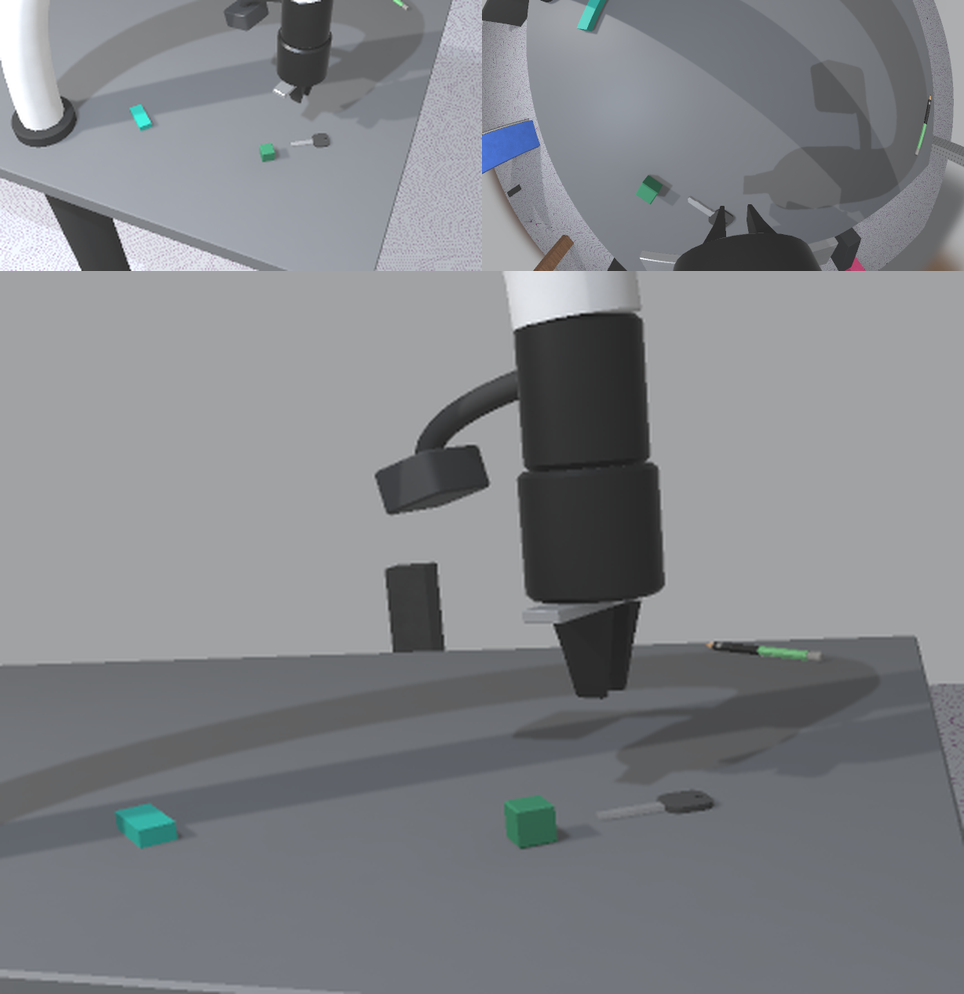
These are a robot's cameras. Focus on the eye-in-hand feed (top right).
Input: How far from the block near (649, 190) is the key near (710, 212), in cm? No need to be exact. Digits only.
Output: 7
Input: How far away from the viewer does the block near (649, 190) sit, in cm? No need to be exact. Digits only.
Output: 14
Input: How far does the surface at (864, 154) lie from the point of view of this shot, in cm? No need to be exact. Digits only.
Output: 16
Input: Does the camera see the surface at (539, 139) from a shorter distance than the key near (710, 212)?
Output: No
Input: Work out how far the surface at (830, 215) is from the camera's viewpoint. Use cm. No need to be exact. Digits only.
Output: 18
